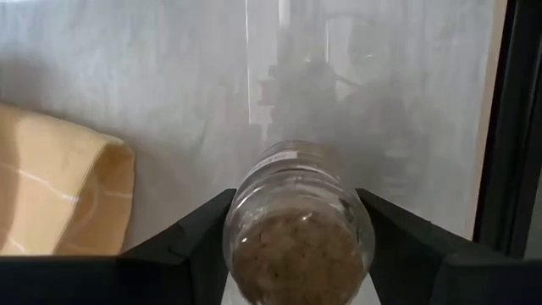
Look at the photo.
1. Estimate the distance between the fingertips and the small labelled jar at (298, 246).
I estimate 44 mm.
